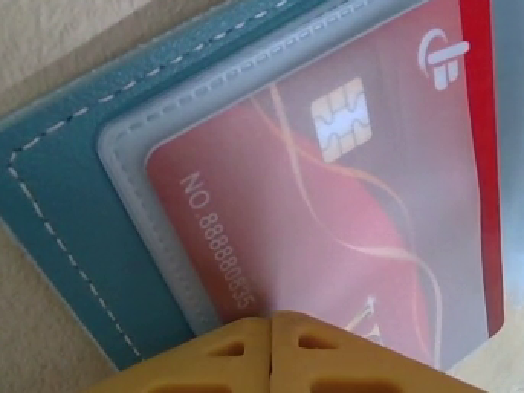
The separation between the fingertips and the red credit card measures 2.6 cm.
